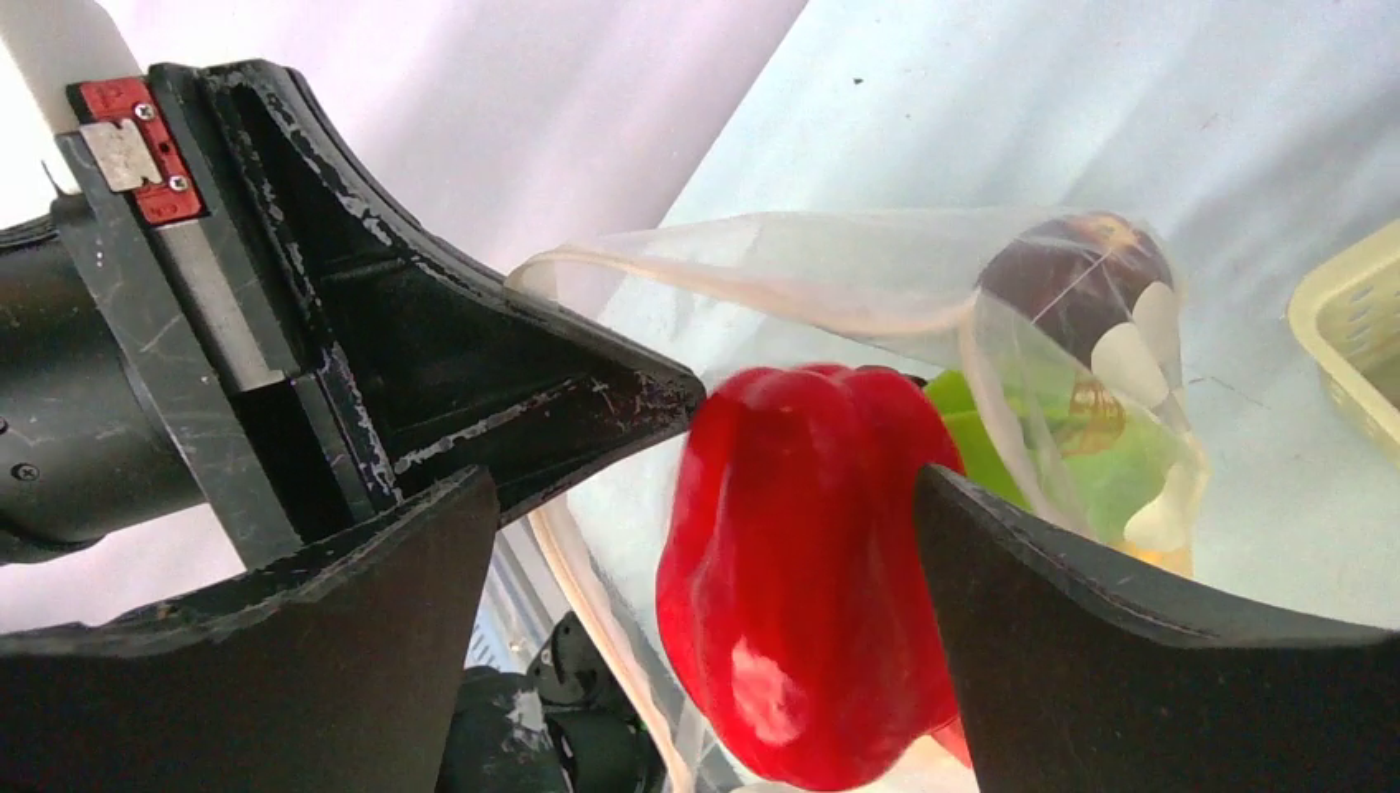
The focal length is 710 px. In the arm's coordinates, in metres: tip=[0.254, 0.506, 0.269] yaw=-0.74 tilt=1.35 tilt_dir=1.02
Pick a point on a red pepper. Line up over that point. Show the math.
Red pepper: at (801, 562)
Going straight down, the gripper lands at: (718, 486)
Gap right in the image ≈ 0.016 m
Gap up in the image ≈ -0.018 m
Image right, in the arm's axes = (cos(yaw), sin(yaw)) = (cos(-0.74), sin(-0.74)) = (0.738, -0.674)
Image up, in the arm's axes = (-sin(yaw), cos(yaw)) = (0.674, 0.738)
Move = gap right × image right + gap up × image up = 0.016 × (0.738, -0.674) + (-0.018) × (0.674, 0.738) = (0.000, -0.024) m
Goal = tip + move = (0.254, 0.506) + (0.000, -0.024) = (0.254, 0.482) m
Distance to move = √(0.000² + (-0.024)²) = 0.024 m
Already lined up (within 0.02 m)? 0.024 ≥ 0.02, so no
